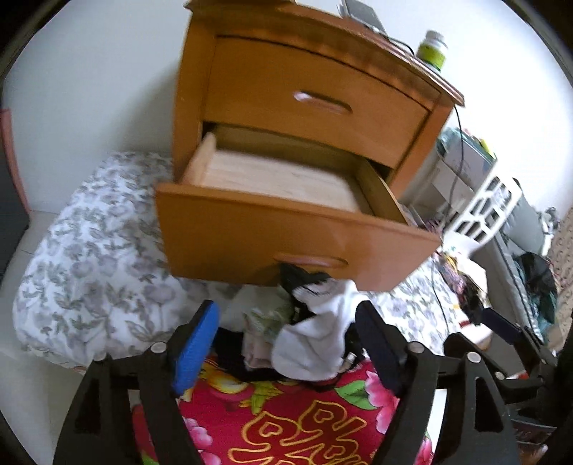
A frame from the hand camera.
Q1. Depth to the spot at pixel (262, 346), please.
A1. 9.9 in

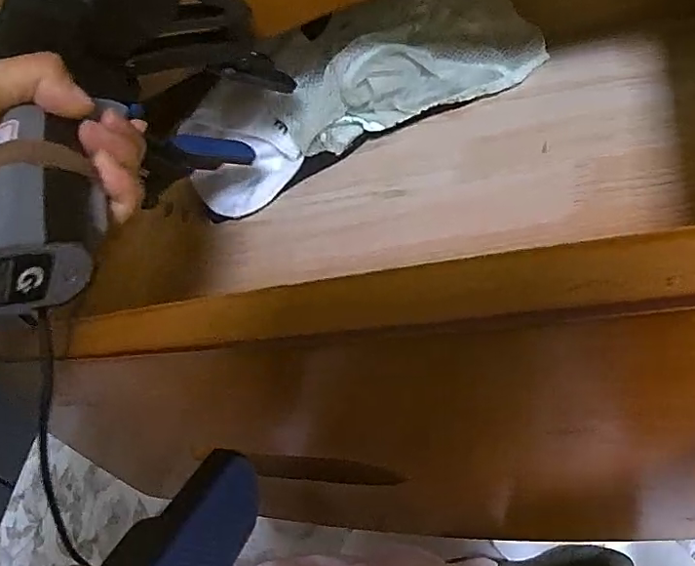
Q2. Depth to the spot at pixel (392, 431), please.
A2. 6.2 in

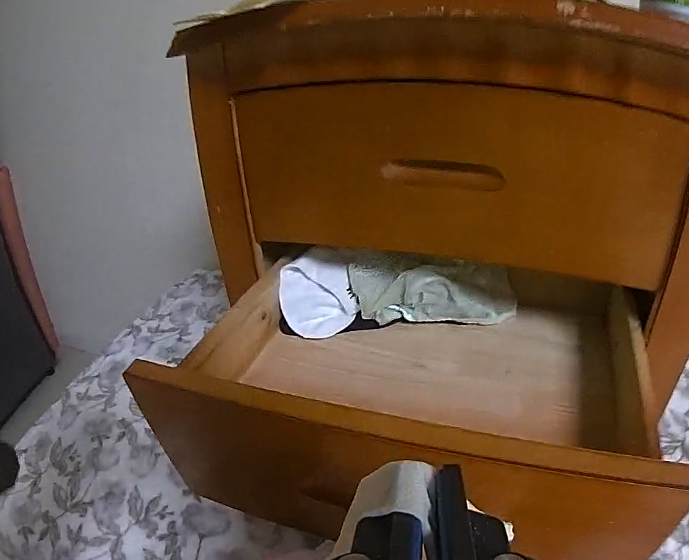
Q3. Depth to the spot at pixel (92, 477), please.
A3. 21.2 in

